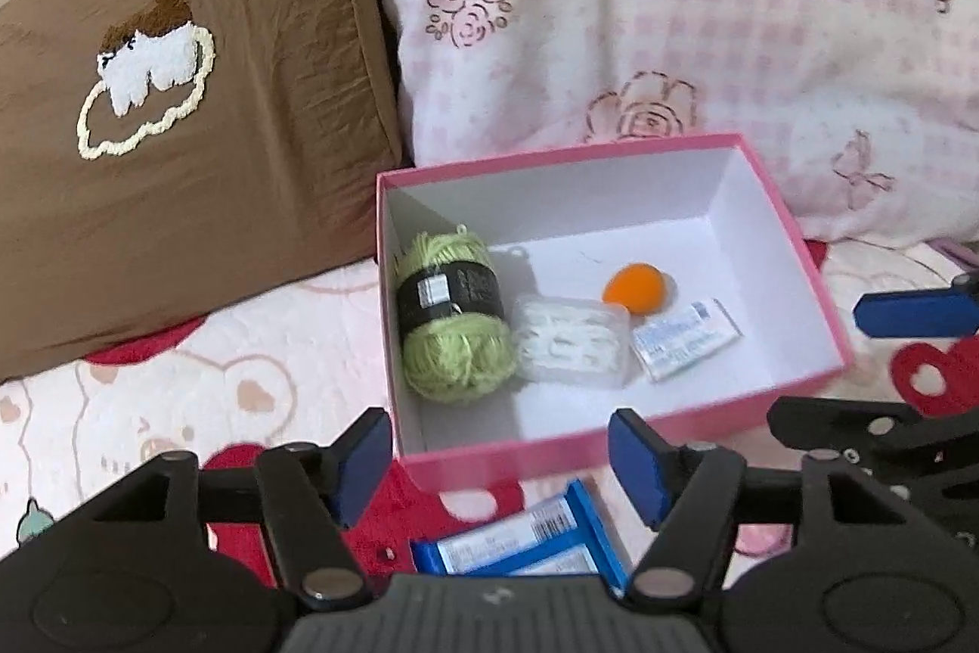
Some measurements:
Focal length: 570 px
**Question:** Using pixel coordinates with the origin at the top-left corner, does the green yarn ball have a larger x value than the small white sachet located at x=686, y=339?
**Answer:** no

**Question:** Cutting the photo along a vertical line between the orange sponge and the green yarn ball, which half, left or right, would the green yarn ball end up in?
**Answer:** left

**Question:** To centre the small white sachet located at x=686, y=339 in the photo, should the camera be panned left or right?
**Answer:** right

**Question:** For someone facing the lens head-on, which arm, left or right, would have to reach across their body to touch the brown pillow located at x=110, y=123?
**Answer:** left

